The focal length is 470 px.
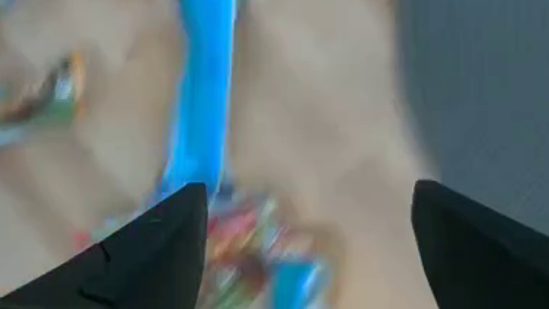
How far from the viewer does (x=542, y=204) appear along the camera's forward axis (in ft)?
0.712

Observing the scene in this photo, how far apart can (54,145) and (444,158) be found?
0.225m

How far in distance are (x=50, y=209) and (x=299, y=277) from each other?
0.548 ft

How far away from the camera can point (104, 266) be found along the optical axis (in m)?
0.068

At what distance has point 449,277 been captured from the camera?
0.298ft

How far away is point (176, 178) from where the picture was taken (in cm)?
24.5

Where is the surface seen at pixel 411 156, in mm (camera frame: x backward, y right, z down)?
(-230, 66, 1)

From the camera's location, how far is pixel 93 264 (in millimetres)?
69

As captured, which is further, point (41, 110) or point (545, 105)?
point (41, 110)

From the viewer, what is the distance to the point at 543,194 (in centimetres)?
21.6

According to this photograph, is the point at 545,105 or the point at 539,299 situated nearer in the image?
the point at 539,299

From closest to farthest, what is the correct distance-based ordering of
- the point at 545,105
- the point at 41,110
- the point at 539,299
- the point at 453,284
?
the point at 539,299 → the point at 453,284 → the point at 545,105 → the point at 41,110

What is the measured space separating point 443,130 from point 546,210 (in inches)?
2.30

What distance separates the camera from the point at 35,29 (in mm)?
278

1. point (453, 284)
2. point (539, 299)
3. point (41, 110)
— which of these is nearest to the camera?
point (539, 299)

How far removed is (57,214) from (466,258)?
0.910 feet

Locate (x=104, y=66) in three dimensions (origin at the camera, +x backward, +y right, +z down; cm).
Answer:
(-27.0, -9.7, -5.1)

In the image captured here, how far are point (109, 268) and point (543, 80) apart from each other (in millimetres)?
203

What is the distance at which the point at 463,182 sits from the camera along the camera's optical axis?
0.225m

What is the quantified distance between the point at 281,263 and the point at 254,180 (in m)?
0.046

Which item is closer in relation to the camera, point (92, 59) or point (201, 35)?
point (201, 35)

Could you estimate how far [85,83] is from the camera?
0.870 ft

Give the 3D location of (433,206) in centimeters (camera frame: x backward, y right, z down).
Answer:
(-9.5, 3.2, 1.0)
